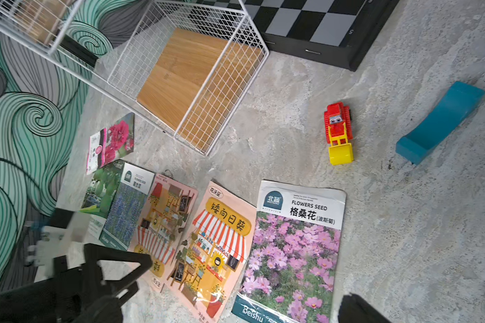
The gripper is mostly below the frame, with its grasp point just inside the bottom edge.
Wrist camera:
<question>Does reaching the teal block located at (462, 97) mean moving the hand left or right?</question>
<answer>right</answer>
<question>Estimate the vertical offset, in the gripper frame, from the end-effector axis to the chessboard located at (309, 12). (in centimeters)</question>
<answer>13.8 centimeters up</answer>
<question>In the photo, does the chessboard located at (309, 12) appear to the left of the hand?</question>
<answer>no</answer>
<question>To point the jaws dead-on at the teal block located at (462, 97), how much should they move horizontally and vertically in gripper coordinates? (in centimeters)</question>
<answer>22.8 centimeters right; 5.4 centimeters up</answer>
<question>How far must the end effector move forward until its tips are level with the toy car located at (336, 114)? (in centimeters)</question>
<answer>21.2 centimeters</answer>
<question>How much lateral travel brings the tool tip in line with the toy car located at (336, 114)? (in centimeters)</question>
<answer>13.2 centimeters right</answer>
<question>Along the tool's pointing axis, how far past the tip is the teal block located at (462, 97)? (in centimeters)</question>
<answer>16.8 centimeters</answer>
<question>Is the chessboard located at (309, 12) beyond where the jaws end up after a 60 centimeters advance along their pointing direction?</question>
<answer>no</answer>
